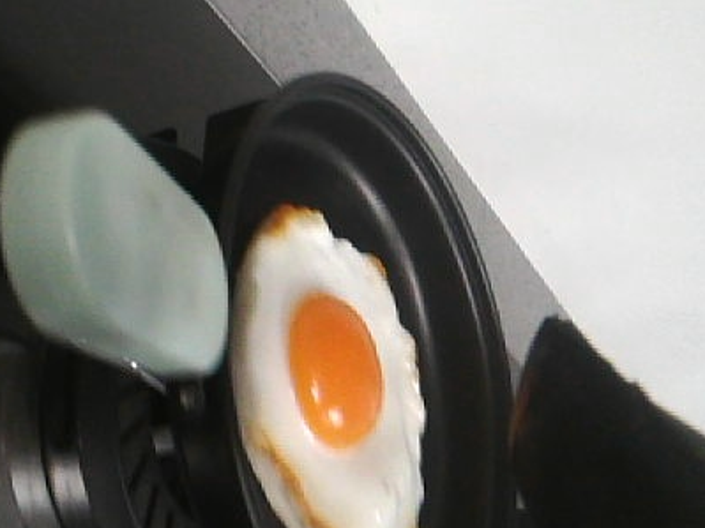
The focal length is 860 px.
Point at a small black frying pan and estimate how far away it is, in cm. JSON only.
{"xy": [325, 145], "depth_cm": 27.1}
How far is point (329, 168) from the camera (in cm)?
27.6
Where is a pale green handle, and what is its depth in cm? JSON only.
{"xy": [110, 249], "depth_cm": 11.9}
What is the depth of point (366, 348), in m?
0.25
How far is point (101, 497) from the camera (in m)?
0.23
